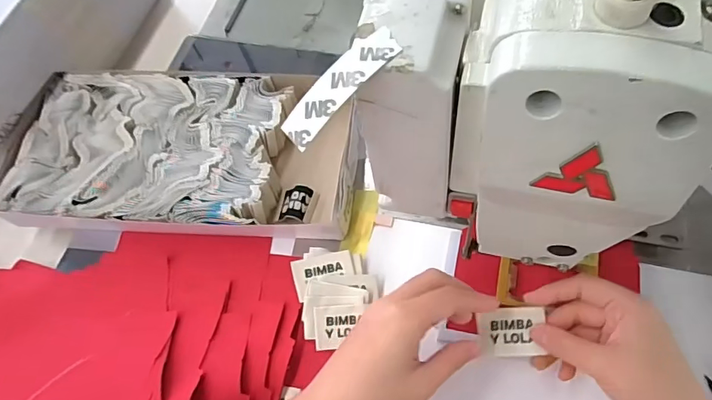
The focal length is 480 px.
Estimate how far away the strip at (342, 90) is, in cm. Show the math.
Endpoints: (390, 32), (286, 136)
True size ~ 5.9 cm
Size in pixels = sqrt((390 - 286)**2 + (136 - 32)**2) = 147 px
Distance from the camera = focal length * true size / size in pixels = 480 * 5.9 / 147 = 19.3 cm
